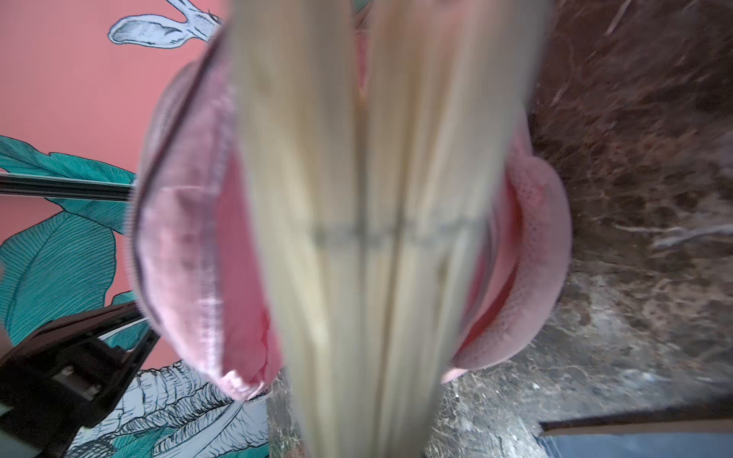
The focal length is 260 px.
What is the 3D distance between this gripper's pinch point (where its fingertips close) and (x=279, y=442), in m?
0.721

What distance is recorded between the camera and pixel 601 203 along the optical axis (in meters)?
0.155

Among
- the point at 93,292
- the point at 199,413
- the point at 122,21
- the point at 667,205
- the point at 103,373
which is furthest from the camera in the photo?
the point at 199,413

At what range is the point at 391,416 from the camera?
59 mm

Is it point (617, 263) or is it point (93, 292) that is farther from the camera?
point (93, 292)

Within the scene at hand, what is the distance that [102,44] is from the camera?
373 millimetres

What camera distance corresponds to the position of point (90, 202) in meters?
0.664

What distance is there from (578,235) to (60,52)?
0.664 meters

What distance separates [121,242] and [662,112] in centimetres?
97.1

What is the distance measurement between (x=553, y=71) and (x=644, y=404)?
0.196 meters

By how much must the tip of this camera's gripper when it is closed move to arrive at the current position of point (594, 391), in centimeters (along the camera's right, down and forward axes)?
(14.3, 3.8, 6.3)

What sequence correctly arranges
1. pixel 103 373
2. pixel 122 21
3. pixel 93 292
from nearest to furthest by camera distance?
pixel 103 373 → pixel 122 21 → pixel 93 292

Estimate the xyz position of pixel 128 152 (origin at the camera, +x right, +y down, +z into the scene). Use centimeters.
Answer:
(-53.6, -18.3, 58.3)

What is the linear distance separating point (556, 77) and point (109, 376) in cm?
36.9

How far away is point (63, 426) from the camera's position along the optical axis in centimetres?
16.6

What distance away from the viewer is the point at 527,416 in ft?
0.615

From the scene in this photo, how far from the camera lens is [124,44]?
1.233 ft

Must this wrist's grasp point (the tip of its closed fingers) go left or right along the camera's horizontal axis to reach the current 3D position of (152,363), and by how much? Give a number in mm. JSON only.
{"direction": "left", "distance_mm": 536}

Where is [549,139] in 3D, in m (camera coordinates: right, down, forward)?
(0.128, -0.063, 0.176)

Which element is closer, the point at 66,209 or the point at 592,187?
the point at 592,187

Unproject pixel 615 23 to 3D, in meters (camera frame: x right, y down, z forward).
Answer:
(0.147, -0.117, 0.150)

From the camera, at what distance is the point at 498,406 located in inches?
8.01

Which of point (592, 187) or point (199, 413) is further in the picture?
point (199, 413)

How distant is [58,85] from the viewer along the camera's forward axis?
1.366ft

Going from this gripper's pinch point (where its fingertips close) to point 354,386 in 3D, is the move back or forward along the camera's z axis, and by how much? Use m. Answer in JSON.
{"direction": "back", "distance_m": 0.037}

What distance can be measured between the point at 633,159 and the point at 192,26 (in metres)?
0.517

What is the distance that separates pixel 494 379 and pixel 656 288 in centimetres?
11.9
